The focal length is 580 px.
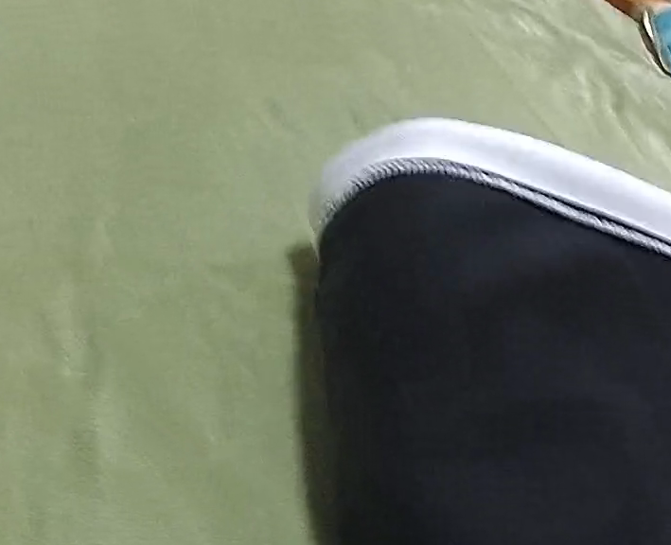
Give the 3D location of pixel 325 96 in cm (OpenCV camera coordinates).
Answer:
(-0.8, -11.7, 37.5)

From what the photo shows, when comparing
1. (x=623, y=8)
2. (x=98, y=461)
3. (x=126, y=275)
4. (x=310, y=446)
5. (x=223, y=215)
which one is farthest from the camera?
(x=623, y=8)

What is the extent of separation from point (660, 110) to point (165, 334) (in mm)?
720

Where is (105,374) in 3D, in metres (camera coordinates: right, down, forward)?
(-0.081, 0.032, 0.192)

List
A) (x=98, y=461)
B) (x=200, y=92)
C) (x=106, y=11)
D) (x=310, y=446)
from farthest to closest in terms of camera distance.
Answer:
(x=106, y=11)
(x=200, y=92)
(x=310, y=446)
(x=98, y=461)

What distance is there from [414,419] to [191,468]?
7.5cm

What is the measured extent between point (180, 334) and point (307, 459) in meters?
0.067

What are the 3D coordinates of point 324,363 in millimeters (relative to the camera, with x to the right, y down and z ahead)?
(-4, 32, 203)

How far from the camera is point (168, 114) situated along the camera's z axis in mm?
313

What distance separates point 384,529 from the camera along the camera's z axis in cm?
14.6

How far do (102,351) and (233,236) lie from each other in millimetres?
83

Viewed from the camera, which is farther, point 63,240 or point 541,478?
point 63,240

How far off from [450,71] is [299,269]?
12.01 inches

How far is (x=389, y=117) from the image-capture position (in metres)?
0.381

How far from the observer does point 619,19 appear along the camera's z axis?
3.305ft

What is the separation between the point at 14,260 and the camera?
21.6cm

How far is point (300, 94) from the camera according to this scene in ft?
1.212

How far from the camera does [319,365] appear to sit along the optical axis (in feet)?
0.728

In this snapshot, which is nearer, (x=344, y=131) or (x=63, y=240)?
(x=63, y=240)

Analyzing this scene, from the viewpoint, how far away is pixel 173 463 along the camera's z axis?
17.7cm

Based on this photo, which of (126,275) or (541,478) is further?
(126,275)

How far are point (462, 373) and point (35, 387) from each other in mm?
142

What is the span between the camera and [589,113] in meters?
0.545
